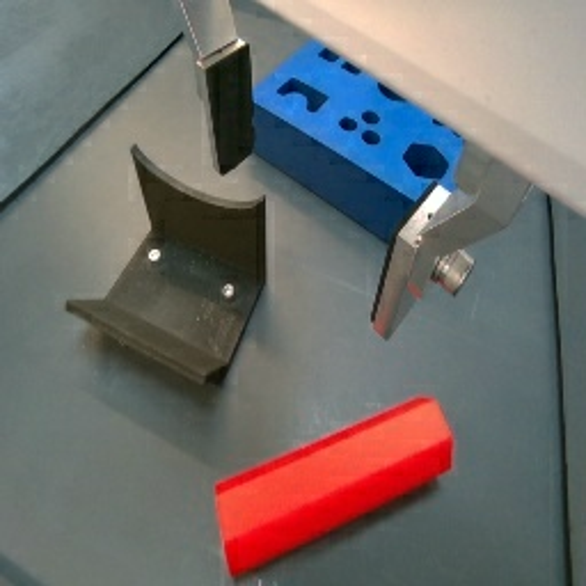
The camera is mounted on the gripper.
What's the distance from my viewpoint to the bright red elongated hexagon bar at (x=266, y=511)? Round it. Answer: 20 centimeters
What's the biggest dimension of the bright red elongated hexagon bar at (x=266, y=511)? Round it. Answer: 15 centimeters
